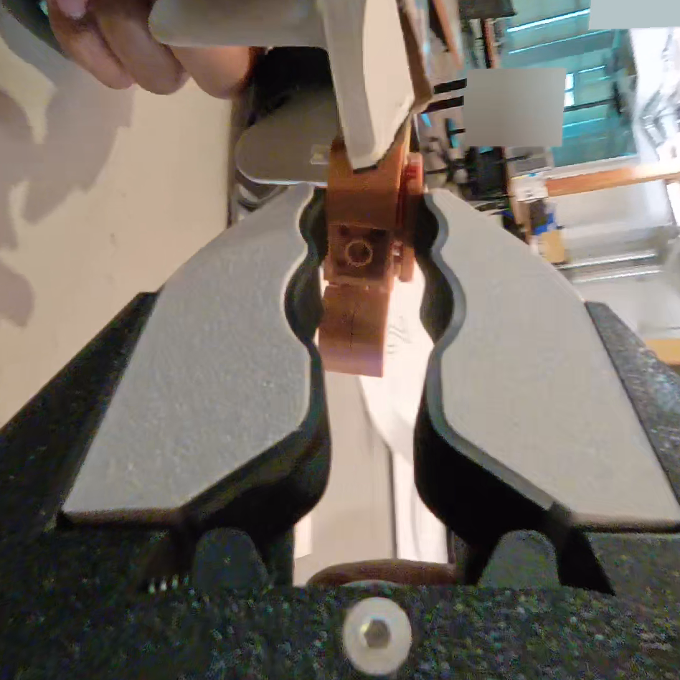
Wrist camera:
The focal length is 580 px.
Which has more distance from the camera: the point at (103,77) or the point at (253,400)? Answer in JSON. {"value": "point at (103,77)"}
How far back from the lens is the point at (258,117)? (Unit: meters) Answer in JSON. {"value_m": 0.189}
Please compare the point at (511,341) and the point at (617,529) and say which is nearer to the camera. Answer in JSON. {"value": "point at (617,529)"}
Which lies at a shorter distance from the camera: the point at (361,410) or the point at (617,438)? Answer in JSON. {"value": "point at (617,438)"}
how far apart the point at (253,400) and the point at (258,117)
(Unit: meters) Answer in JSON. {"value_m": 0.140}
